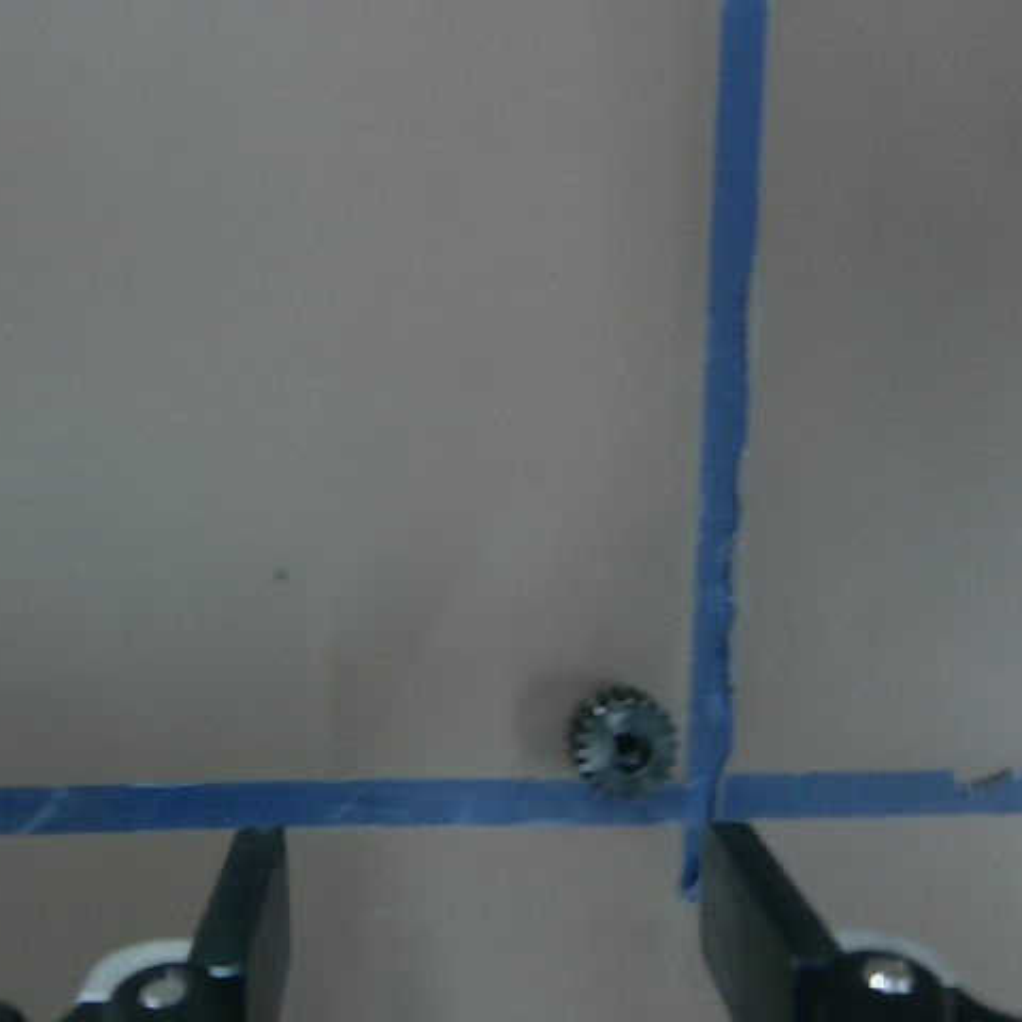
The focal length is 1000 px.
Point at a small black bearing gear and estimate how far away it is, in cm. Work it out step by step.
Position in the image: (624, 744)
Edge pixels: (599, 695), (648, 792)
Size in pixels = √((648 - 599)² + (792 - 695)²) = 109 px
True size ≈ 2.4 cm
Distance = focal length · true size / size in pixels = 1000 · 2.4 / 109 = 22.0 cm
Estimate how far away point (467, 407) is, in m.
0.205
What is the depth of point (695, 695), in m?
0.216
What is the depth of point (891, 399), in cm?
21.0
